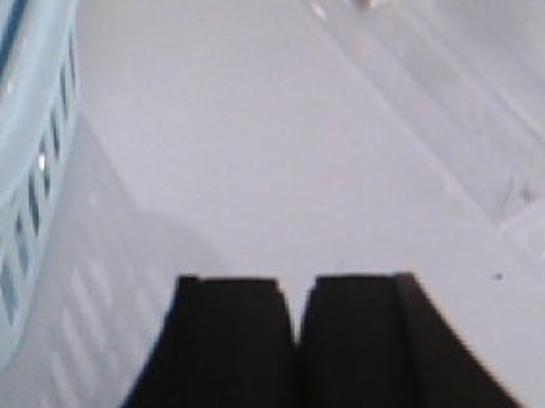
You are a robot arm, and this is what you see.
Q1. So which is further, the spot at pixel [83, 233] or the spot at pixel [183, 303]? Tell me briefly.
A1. The spot at pixel [83, 233] is more distant.

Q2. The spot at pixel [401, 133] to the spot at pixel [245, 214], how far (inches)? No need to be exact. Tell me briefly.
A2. That's roughly 4 in.

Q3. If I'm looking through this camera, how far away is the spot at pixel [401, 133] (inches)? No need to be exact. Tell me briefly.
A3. About 18 in.

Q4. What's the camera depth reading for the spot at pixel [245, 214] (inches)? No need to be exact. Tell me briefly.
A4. 17 in or so.

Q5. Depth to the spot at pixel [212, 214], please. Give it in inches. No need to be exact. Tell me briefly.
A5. Depth: 17 in.

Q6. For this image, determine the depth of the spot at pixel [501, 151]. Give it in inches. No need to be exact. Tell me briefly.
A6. Its depth is about 18 in.

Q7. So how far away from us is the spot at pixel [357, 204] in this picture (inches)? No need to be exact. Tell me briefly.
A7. Approximately 18 in.

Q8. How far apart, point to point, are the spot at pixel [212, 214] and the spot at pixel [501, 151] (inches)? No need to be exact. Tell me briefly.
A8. It comes to 6 in.

